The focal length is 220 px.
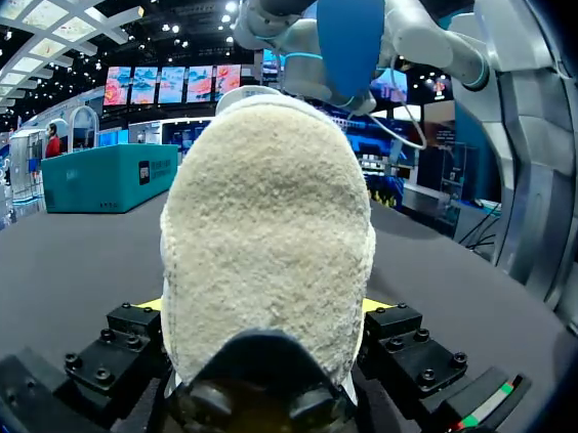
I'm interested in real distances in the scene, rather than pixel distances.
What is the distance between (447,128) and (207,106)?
16.931ft

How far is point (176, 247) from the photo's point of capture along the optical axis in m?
0.053

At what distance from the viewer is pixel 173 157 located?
0.600 m

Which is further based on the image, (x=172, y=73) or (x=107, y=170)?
(x=172, y=73)

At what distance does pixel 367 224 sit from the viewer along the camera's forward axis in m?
0.064

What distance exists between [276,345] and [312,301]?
0.049ft

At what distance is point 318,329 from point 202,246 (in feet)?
0.126

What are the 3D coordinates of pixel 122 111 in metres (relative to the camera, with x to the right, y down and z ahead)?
(-4.078, -2.663, 3.722)

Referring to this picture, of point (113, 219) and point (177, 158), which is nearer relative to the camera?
point (113, 219)

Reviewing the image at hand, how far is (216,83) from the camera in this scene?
431.4 cm

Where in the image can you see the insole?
(352, 25)

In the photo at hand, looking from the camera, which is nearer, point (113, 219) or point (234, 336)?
point (234, 336)

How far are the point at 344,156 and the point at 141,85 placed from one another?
6032 mm

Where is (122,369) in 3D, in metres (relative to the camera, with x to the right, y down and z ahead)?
(-0.045, 0.043, 0.035)

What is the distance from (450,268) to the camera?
0.699 feet

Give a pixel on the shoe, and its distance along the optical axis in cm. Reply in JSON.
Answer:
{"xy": [265, 229], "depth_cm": 5.6}

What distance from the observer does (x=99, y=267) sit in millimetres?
163

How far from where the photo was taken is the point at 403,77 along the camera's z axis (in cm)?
263.6

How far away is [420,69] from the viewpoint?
2.925 m
